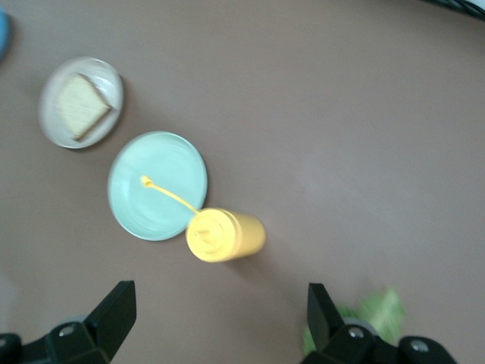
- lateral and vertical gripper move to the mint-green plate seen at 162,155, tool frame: 14.1 cm to the left, 6.6 cm up
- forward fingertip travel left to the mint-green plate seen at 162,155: 40.6 cm
